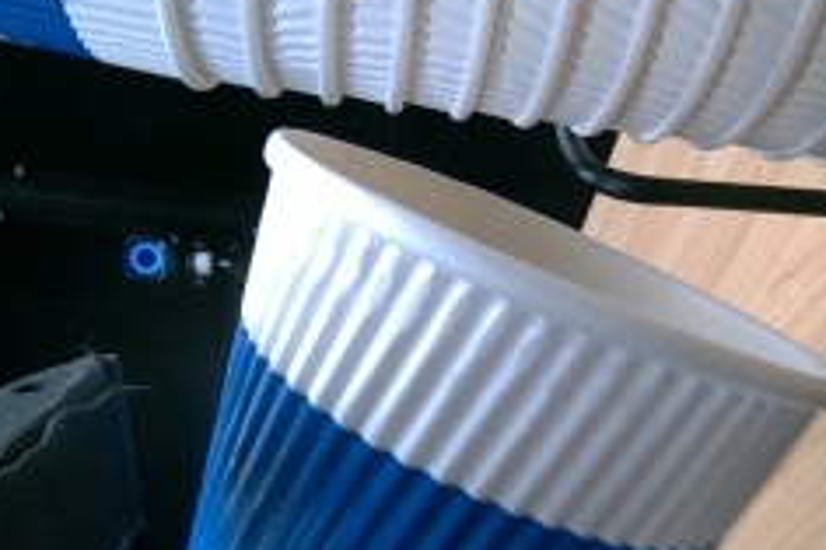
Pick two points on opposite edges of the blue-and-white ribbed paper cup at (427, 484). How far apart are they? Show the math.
Real size ≈ 5.0 cm
Edges: (215, 442), (713, 542)
Size in pixels = √((713 - 215)² + (542 - 442)²) = 508 px
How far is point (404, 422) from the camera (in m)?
0.063
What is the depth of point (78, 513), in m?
0.091
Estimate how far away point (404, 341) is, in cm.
6.1
